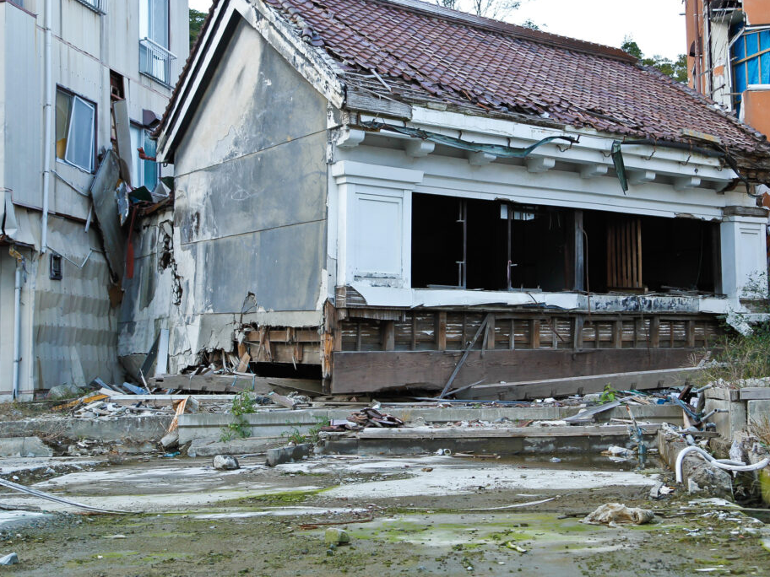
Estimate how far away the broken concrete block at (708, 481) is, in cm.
639.8
